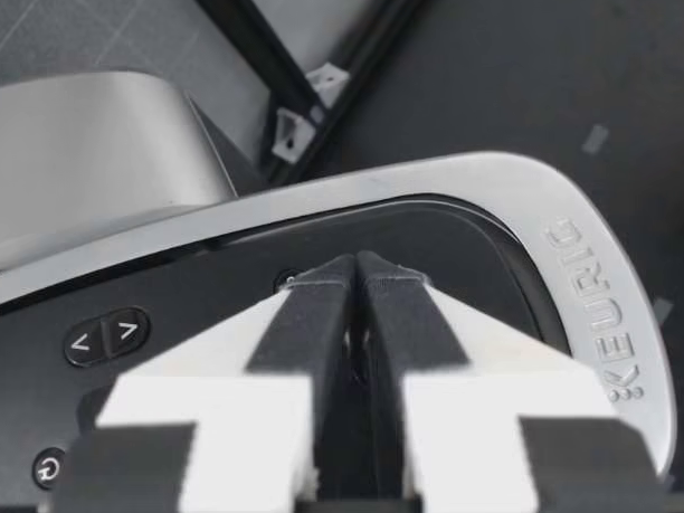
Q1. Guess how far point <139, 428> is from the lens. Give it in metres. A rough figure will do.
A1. 0.06

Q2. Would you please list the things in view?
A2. A Keurig machine with buttons, a two-fingered gripper, dark frame bars with white brackets, and a dark surface.

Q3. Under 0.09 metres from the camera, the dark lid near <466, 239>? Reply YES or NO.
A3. NO

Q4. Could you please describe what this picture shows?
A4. A robot's gripper with black and white fingers is held over the top of a black and silver Keurig coffee maker.

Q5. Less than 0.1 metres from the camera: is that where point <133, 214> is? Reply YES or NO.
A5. NO

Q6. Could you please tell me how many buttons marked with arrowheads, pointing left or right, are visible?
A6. Two buttons.

